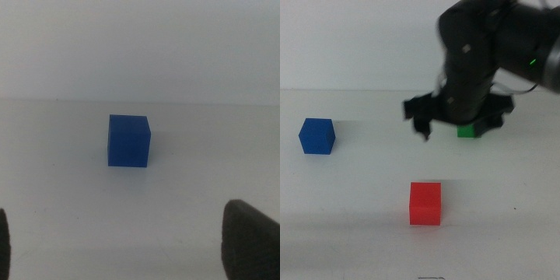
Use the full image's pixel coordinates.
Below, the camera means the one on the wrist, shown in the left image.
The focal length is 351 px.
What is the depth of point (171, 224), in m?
0.37
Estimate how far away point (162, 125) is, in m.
0.58
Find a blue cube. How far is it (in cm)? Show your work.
Position in the image: (129, 140)
Edges: (128, 167), (130, 115)
Span in pixels = √((130 - 128)² + (167 - 115)²) = 52 px
Real span ≈ 7.1 cm
Distance = focal length × real span / span in pixels = 351 × 7.1 / 52 = 47.9 cm
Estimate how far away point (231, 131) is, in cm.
56.8
